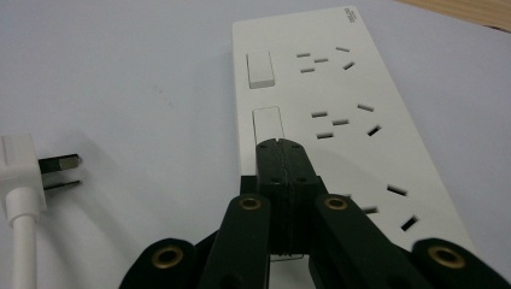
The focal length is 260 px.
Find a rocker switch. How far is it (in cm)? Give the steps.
Location: (269, 123)
Edges: (253, 127), (280, 122)
Apparent size = √((280 − 253)² + (127 − 122)²) = 27 px
True size ≈ 1.3 cm
Depth = focal length × true size / apparent size = 260 × 1.3 / 27 = 12.5 cm
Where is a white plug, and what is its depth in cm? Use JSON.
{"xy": [21, 165], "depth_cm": 12.2}
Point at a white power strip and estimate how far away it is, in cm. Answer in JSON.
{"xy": [336, 102], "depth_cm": 13.4}
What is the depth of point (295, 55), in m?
0.154
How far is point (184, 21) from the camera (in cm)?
22.4
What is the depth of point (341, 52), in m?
0.151
